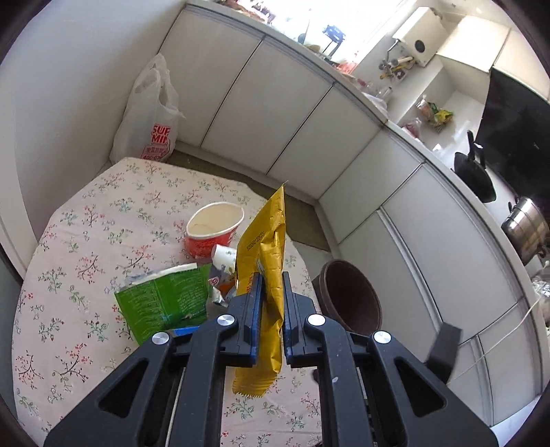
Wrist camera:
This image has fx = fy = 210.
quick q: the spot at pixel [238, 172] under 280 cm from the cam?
yep
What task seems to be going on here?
The gripper seems to be picking up wrappers and other litter from the kitchen floor.
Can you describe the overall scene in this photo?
The photo shows a kitchen with pale cabinets, a counter along the right side and a speckled floor. Several wrappers and containers lie on the floor, and a white plastic bag hangs on the left. A black gripper reaches in from the bottom, in front of a yellow wrapper.
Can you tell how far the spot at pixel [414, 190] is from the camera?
79.2 cm from the camera.
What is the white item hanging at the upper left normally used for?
Carrying shopping or holding rubbish
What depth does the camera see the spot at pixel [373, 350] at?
Maybe 6.0 cm.
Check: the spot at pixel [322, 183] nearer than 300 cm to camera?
yep
